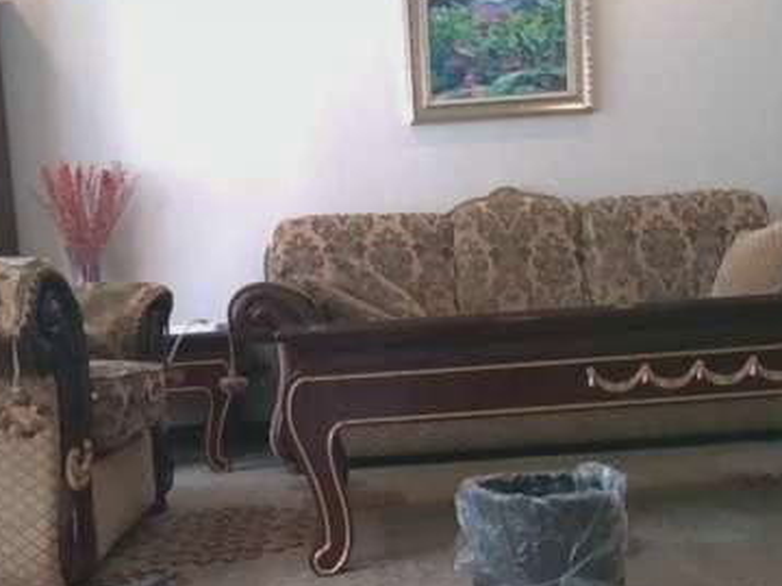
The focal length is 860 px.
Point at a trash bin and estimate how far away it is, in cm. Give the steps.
Location: (535, 528)
Opposite edges: (457, 563), (622, 563)
Apparent span = 622 - 457 = 165 px
True span ≈ 21.9 cm
Distance = focal length * true span / apparent span = 860 * 21.9 / 165 = 114.1 cm
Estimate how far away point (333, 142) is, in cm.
367.5
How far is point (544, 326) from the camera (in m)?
1.590
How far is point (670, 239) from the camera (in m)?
3.357
